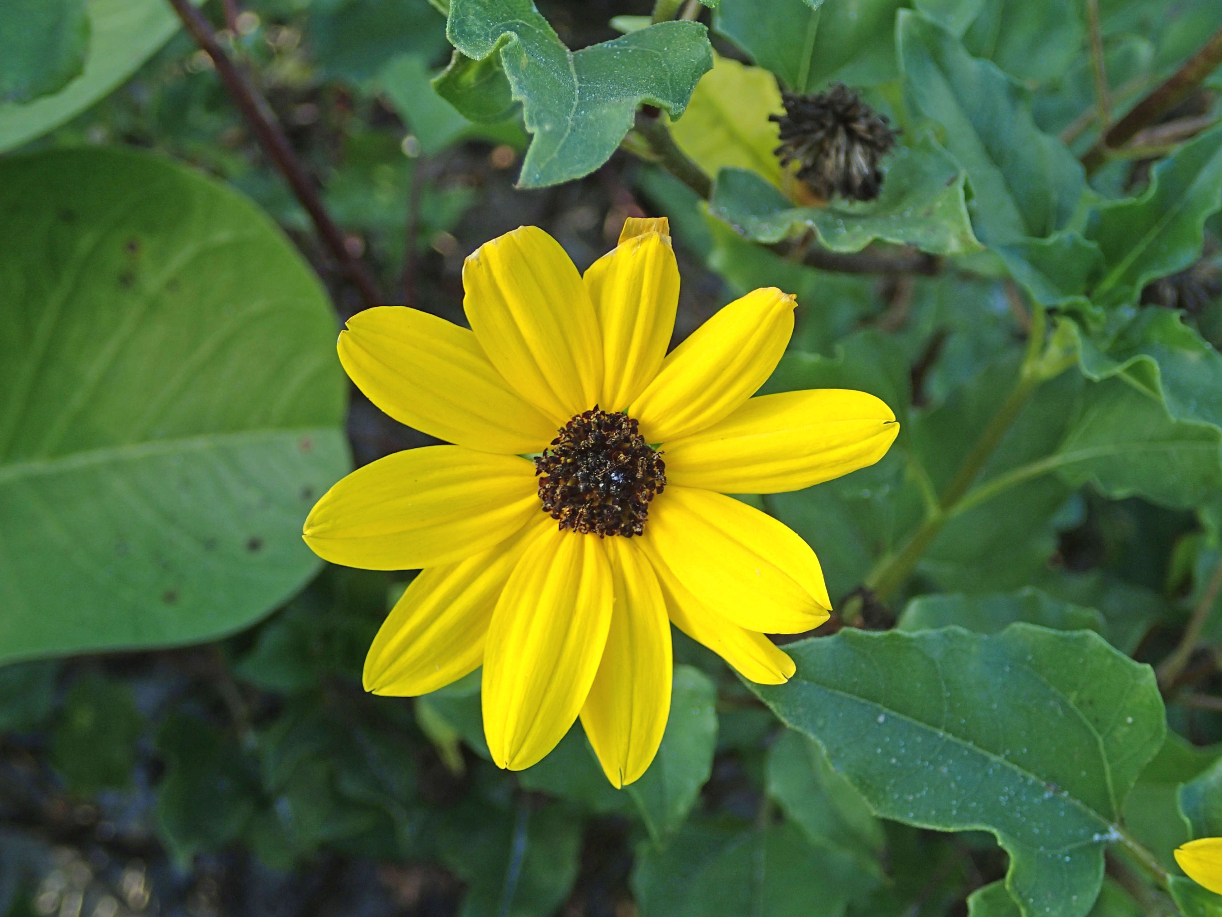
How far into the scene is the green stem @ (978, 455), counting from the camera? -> Around 20.1 centimeters.
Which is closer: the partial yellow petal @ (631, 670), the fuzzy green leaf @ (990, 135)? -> The partial yellow petal, it seems.
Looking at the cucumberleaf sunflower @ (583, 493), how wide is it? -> Maybe 6.2 centimeters.
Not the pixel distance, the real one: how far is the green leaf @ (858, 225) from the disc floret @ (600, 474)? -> Just about 4.3 centimeters.
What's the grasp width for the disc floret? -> Around 1.5 centimeters, I'd say.
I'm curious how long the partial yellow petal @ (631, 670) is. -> Best guess, 2.8 centimeters.
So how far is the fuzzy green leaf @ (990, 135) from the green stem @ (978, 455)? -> Straight line: 4.5 centimeters.
